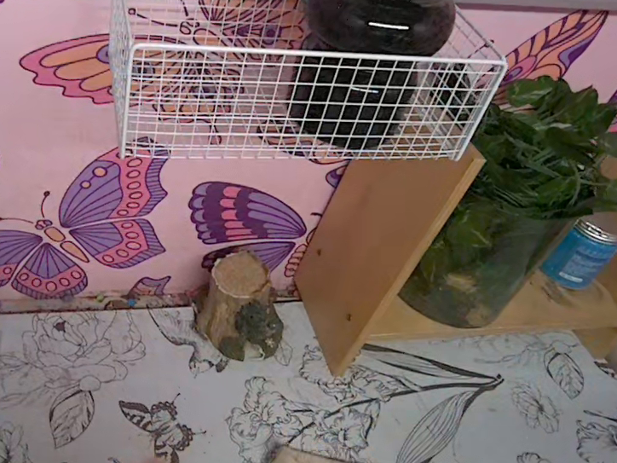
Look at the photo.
Guess how far pixel column 527, row 129 is from the lens. [inches] Round it. Digits only.
21

Which one is closer up, pixel column 47, row 26 or pixel column 465, row 453?
pixel column 47, row 26

pixel column 55, row 182 vs pixel column 414, row 396, which is further away
pixel column 414, row 396

